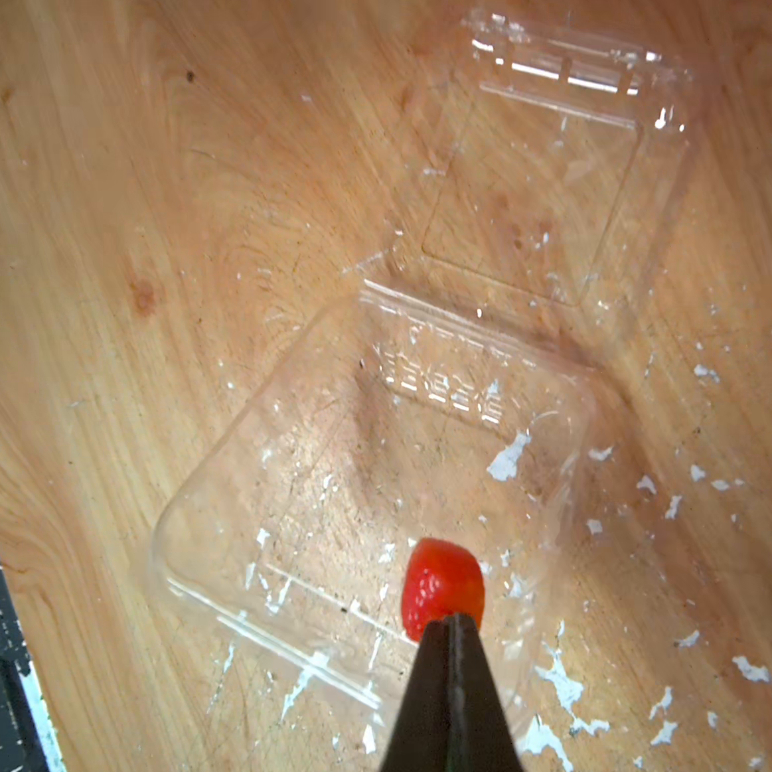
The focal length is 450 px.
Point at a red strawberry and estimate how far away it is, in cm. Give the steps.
Pixel: (442, 586)
Endpoints: (403, 590), (484, 590)
Apparent size = 484 - 403 = 81 px
Actual size ≈ 1.9 cm
Depth = focal length * actual size / apparent size = 450 * 1.9 / 81 = 10.6 cm
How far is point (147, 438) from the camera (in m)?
0.199
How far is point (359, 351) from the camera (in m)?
0.184
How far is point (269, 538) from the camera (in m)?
0.185
